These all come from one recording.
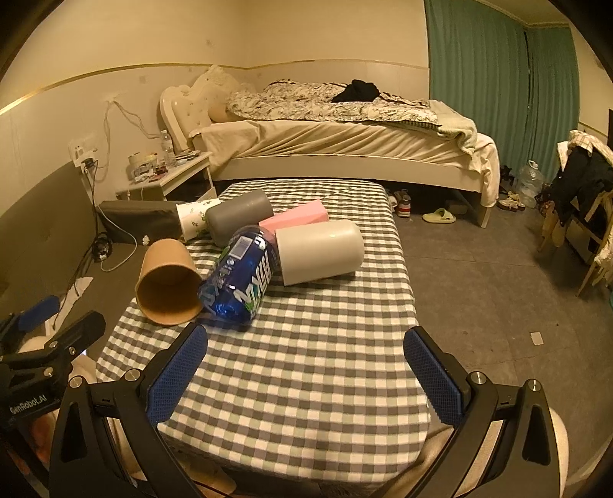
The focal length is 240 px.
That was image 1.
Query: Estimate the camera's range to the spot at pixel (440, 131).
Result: 98.0 centimeters
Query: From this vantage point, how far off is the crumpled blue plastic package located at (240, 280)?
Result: 23.6 centimeters
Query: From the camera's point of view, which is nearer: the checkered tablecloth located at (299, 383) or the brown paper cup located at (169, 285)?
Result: the checkered tablecloth
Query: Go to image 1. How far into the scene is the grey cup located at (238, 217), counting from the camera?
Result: 34.9 centimeters
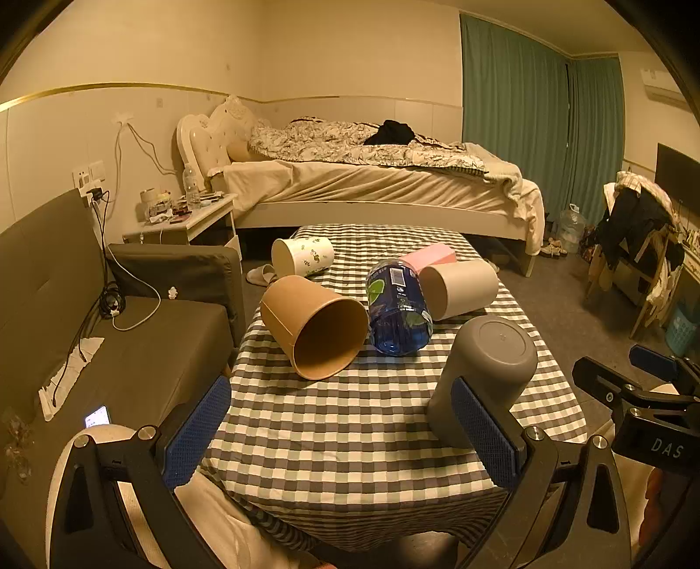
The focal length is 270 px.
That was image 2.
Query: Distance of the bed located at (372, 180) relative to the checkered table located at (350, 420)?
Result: 125.6 centimeters
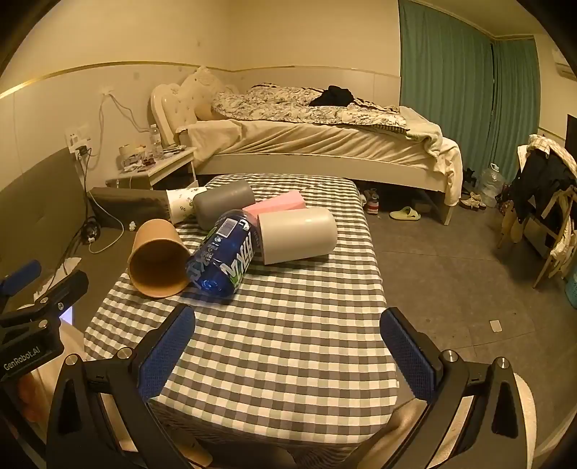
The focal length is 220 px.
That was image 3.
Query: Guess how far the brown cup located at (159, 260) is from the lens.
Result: 30.5 centimeters
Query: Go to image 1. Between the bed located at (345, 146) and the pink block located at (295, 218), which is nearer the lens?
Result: the pink block
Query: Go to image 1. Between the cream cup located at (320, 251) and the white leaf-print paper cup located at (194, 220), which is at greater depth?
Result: the white leaf-print paper cup
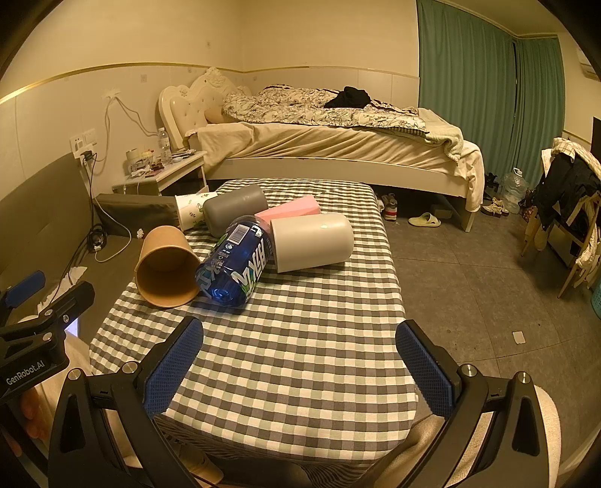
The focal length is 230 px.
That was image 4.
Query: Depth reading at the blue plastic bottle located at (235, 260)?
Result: 24.5 centimeters
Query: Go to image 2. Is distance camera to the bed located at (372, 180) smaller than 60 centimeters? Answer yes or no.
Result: no
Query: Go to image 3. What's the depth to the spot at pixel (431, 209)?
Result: 148.6 centimeters
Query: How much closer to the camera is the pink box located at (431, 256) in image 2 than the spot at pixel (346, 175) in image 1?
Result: 88.9 centimeters
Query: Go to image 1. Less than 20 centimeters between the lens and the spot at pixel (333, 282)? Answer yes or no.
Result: no
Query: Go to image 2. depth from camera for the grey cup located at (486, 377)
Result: 14.8 centimeters
